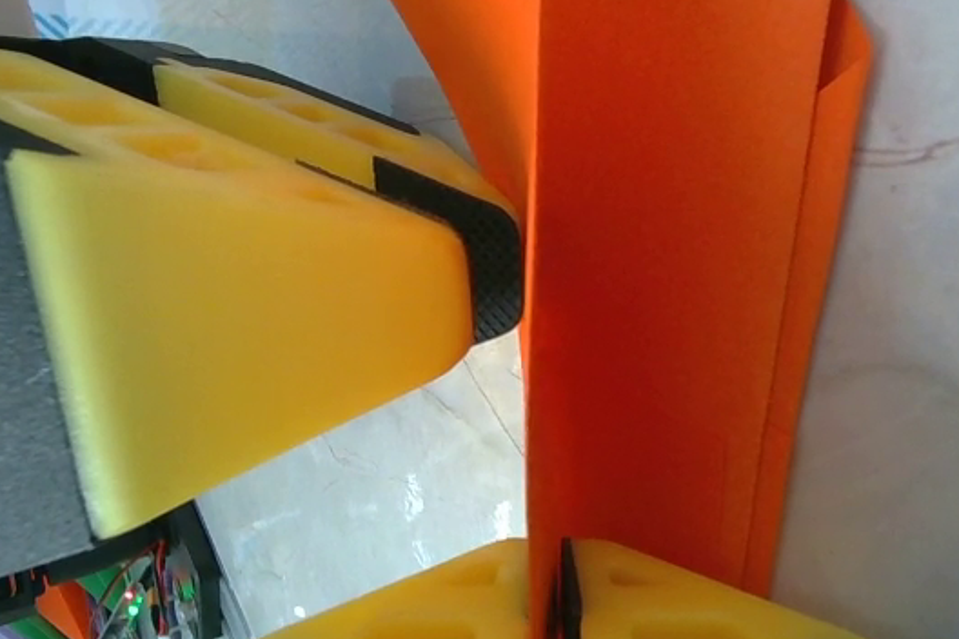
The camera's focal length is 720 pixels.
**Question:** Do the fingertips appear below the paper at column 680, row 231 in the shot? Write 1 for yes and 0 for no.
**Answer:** 1

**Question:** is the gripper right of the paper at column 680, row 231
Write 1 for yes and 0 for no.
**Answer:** 0

